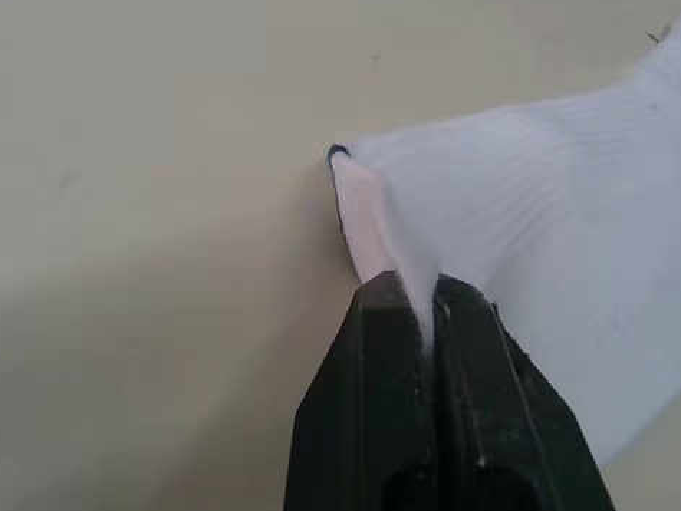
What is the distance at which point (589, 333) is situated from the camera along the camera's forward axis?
0.382 ft

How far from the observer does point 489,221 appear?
11.3cm

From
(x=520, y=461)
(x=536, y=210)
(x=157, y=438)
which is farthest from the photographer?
(x=536, y=210)

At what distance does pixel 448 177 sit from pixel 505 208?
0.014 m

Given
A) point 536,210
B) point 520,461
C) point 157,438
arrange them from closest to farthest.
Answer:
point 520,461 < point 157,438 < point 536,210

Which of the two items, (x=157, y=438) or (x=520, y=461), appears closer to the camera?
(x=520, y=461)

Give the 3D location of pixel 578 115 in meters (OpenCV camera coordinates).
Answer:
(0.062, -0.037, 0.146)

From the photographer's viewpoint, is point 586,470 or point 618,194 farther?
point 618,194

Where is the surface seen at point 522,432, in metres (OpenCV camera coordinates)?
(0.020, 0.019, 0.061)

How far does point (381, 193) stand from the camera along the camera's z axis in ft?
0.328

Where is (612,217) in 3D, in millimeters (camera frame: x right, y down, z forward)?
(63, -9, 129)

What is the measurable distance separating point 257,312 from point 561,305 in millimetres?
61

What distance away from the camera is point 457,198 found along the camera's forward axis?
4.41 inches

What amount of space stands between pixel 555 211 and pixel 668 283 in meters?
0.037

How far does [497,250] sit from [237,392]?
5.6 centimetres

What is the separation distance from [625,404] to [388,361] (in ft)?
0.250

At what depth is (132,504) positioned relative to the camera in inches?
3.34

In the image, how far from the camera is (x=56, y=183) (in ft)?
0.339

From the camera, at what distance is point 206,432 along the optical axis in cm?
9.2

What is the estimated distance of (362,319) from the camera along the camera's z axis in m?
0.073

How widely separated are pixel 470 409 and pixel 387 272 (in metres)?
0.029

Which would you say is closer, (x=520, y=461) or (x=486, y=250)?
(x=520, y=461)

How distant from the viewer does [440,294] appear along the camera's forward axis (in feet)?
0.257
